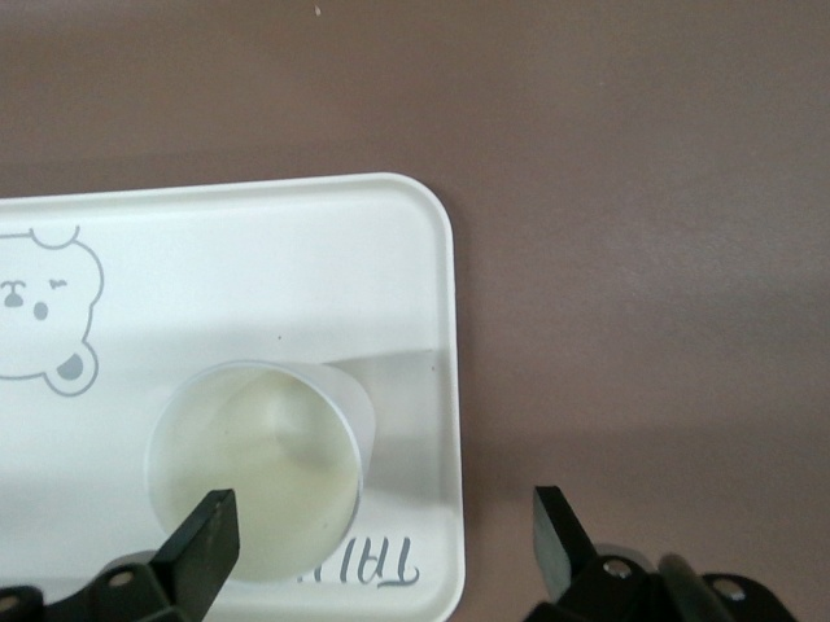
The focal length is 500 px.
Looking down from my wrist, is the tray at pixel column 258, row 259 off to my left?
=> Yes.
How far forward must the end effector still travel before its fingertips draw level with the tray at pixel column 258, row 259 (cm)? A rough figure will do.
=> 10cm.
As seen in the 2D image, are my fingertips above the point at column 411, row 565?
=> Yes.
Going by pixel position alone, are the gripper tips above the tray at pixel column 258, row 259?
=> No.
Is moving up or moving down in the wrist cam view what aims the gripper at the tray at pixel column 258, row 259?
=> Up.
